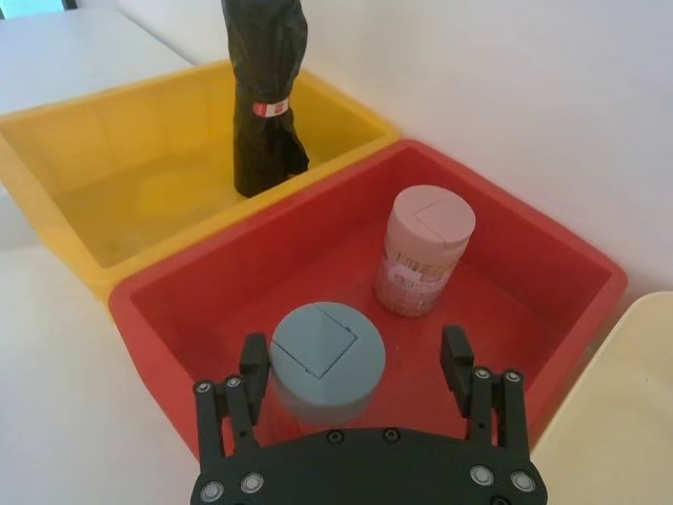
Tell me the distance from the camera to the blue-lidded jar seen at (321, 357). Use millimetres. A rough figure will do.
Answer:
170 mm
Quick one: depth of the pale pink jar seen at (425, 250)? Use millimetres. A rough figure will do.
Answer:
234 mm
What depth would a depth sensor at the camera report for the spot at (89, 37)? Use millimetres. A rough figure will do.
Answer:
510 mm
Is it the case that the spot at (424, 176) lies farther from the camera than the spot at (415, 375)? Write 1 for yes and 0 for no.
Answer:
1
